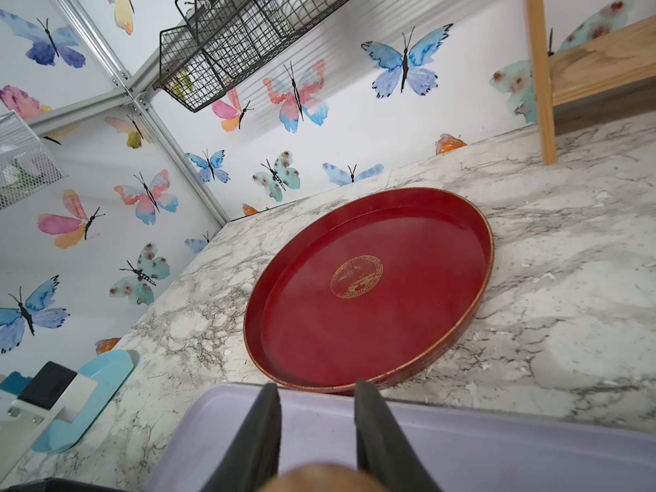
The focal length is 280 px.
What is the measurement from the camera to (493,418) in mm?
185

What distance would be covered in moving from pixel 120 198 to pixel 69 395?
1.838 ft

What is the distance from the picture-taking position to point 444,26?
43.3cm

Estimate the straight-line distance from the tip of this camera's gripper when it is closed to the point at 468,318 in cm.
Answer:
17.0

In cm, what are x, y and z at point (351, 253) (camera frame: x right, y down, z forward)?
(3.3, 0.9, 39.5)

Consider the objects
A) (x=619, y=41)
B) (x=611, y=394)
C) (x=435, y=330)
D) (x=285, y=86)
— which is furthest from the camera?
(x=285, y=86)

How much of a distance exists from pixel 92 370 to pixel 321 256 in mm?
454

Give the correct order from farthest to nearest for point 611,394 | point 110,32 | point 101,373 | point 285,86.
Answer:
1. point 110,32
2. point 285,86
3. point 101,373
4. point 611,394

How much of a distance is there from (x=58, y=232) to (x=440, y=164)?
763 mm

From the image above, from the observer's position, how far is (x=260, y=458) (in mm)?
60

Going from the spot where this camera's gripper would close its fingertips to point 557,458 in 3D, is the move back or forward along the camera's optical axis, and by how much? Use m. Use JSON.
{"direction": "forward", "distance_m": 0.065}

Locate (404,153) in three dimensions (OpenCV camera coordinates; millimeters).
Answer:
(150, -172, 561)

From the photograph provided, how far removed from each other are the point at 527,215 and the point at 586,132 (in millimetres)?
165

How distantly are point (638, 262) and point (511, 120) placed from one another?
0.324m

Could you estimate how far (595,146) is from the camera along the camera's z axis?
33.8 centimetres

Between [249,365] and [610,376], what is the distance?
30.5 centimetres

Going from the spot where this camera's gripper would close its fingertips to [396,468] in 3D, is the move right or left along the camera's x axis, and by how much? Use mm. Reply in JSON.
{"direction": "right", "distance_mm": 19}

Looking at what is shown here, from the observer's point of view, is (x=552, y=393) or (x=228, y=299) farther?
(x=228, y=299)

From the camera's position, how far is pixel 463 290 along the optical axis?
26.4 cm

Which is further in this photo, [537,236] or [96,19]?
[96,19]

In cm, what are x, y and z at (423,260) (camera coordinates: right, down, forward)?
(10.7, 1.5, 31.9)

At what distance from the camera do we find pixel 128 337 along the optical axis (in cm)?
53.0

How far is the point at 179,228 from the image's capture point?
757 mm

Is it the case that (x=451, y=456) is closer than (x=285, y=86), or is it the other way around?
(x=451, y=456)

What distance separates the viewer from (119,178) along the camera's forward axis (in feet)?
2.127

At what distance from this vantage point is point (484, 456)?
17.2 cm

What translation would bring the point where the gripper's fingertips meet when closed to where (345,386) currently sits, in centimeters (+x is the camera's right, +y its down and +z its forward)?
(1.9, 5.9, 13.7)
